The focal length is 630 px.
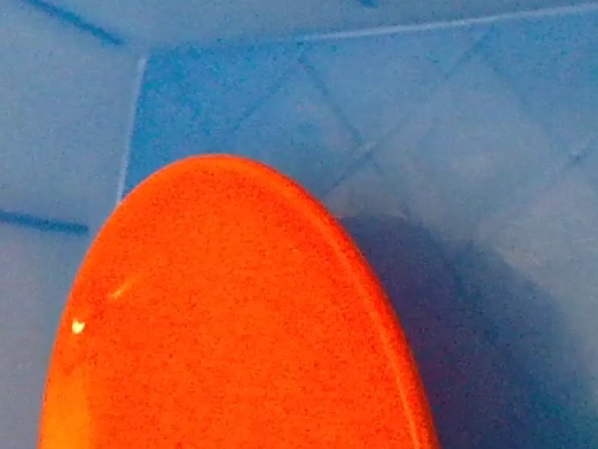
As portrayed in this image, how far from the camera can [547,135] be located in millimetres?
127

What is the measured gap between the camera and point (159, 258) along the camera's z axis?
15.4 centimetres

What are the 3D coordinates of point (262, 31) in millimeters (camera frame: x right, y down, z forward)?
(-9, -51, 172)

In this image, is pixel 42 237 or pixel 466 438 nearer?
pixel 466 438

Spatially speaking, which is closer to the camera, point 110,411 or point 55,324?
point 110,411

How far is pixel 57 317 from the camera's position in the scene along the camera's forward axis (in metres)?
0.20

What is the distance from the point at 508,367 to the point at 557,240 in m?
0.03

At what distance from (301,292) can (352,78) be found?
6.0 cm

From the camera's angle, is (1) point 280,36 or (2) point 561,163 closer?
(2) point 561,163

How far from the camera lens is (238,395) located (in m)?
0.14

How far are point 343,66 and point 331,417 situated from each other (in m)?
0.09

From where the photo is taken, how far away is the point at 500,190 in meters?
0.13

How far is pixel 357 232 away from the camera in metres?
0.15

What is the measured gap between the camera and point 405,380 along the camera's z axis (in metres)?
0.08

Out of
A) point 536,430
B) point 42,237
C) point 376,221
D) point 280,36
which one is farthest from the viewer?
point 42,237

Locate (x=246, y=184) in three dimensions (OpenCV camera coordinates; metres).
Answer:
(-0.010, -0.007, 0.121)

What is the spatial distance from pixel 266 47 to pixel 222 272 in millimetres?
69

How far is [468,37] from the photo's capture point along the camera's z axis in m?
0.14

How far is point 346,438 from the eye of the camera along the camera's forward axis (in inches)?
4.77

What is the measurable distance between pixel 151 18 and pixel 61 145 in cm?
4.7

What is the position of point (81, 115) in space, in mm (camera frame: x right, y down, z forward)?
(-65, -33, 197)

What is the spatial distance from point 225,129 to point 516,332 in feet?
0.33

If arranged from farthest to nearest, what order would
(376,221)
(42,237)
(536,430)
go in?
(42,237) → (376,221) → (536,430)
